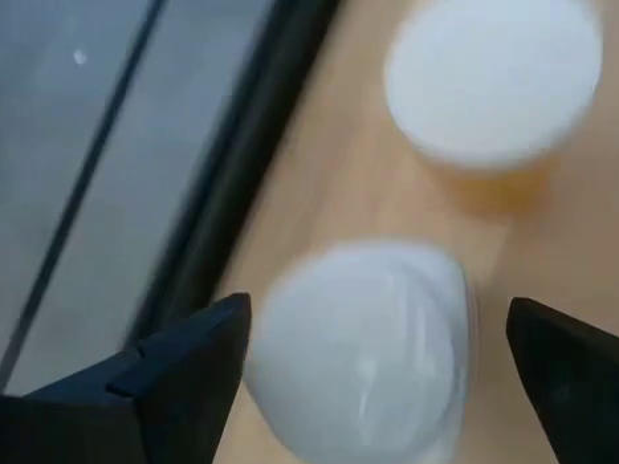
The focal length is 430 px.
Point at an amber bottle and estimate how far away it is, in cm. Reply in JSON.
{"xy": [495, 98], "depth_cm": 9.4}
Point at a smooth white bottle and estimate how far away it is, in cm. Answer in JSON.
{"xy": [358, 357], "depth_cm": 9.7}
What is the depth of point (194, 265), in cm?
17.8
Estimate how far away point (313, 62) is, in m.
0.19
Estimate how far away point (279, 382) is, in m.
0.10
